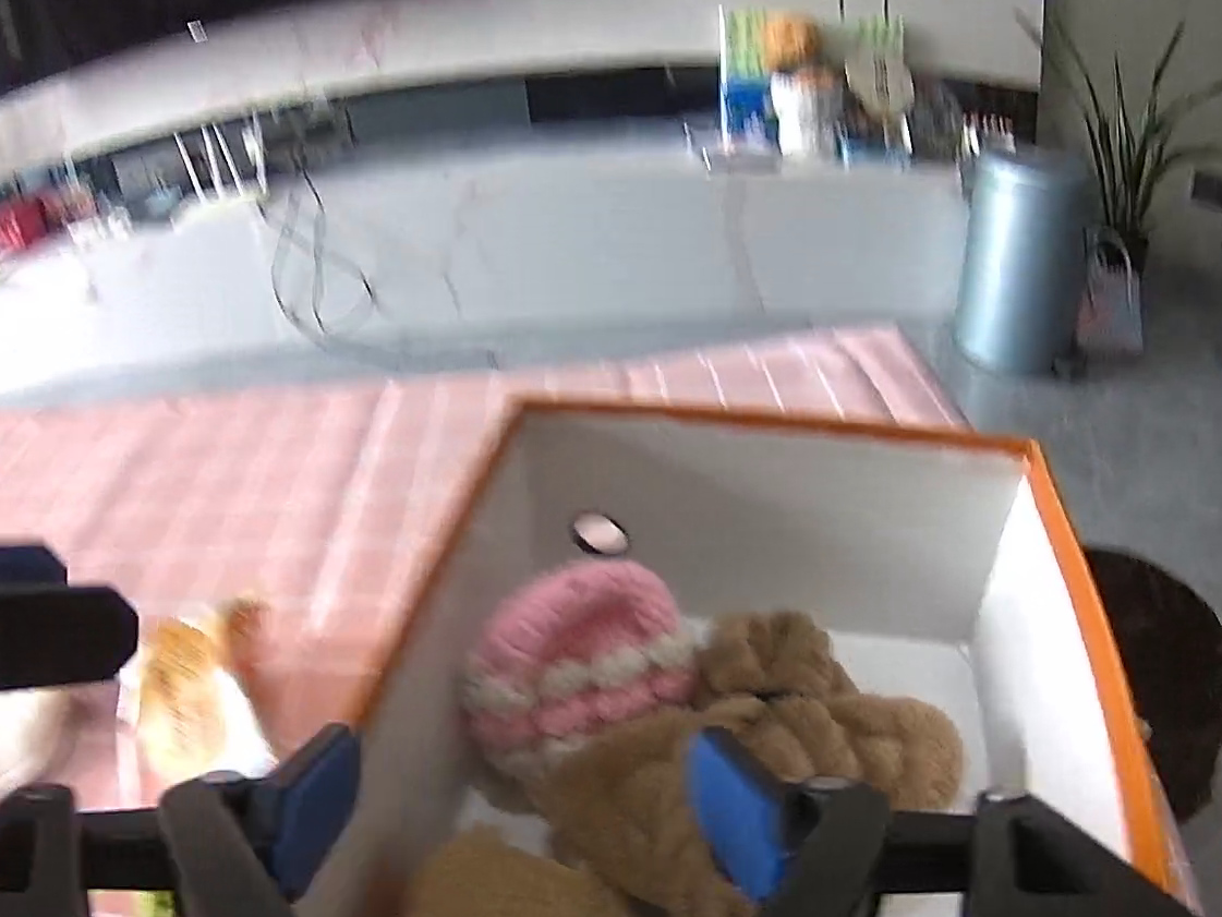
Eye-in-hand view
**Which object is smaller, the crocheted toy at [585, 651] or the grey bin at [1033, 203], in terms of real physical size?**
the crocheted toy

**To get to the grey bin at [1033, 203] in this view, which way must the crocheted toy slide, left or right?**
right

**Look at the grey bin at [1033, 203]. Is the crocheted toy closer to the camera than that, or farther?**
closer

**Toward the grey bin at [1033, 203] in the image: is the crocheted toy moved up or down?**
up

